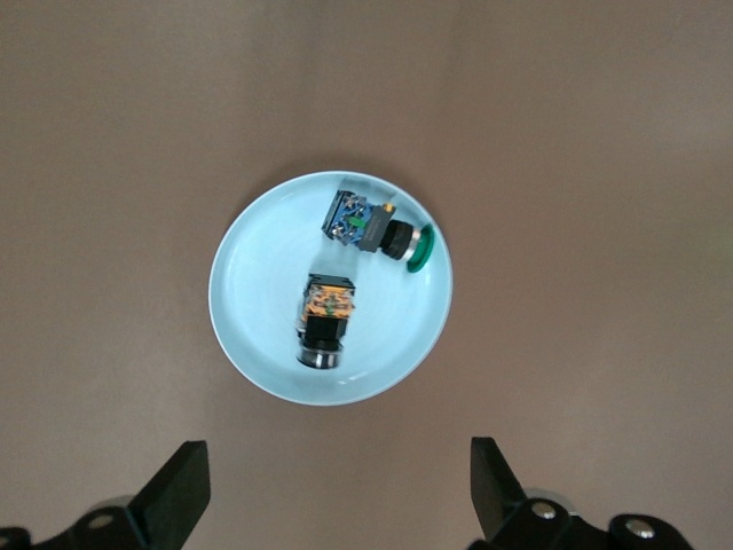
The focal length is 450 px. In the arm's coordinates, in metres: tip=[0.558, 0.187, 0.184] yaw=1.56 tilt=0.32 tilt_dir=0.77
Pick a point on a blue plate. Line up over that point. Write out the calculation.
Blue plate: pixel (268, 252)
Spot straight below the gripper: (300, 290)
Error right in the image ≈ -0.021 m
Error up in the image ≈ 0.030 m
Image right, in the arm's axes = (cos(yaw), sin(yaw)) = (cos(1.56), sin(1.56)) = (0.011, 1.000)
Image up, in the arm's axes = (-sin(yaw), cos(yaw)) = (-1.000, 0.011)
Move = error right × image right + error up × image up = -0.021 × (0.011, 1.000) + 0.030 × (-1.000, 0.011) = (-0.030, -0.021) m
Goal = tip + move = (0.558, 0.187) + (-0.030, -0.021) = (0.528, 0.166) m
Distance to move = √((-0.030)² + (-0.021)²) = 0.037 m
Lined up to begin with (within 0.02 m)? 0.037 ≥ 0.02, so no
